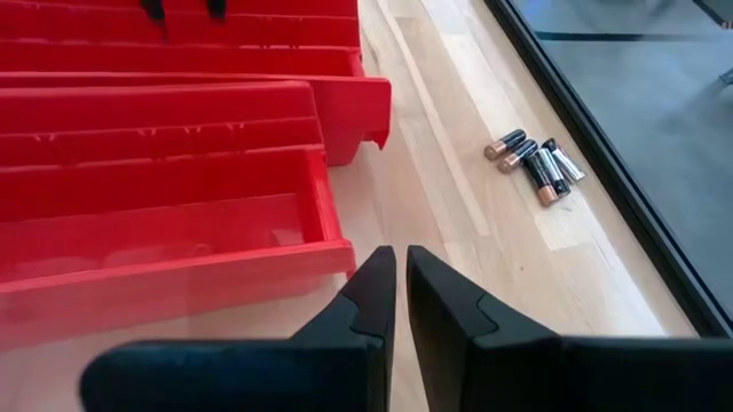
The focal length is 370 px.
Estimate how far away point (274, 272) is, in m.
0.17
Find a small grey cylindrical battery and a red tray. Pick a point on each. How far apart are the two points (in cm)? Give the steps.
Small grey cylindrical battery: pixel (574, 173), depth ≈ 35.2 cm
Red tray: pixel (168, 221), depth ≈ 25.5 cm
Gap in the image plane ≈ 33.5 cm
Depth gap = 35.2 - 25.5 = 9.7 cm
Distance = √(gap in the image plane² + depth gap²) = √(33.5² + 9.7²) = 34.9 cm
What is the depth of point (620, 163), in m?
0.36
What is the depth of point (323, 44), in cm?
30.2
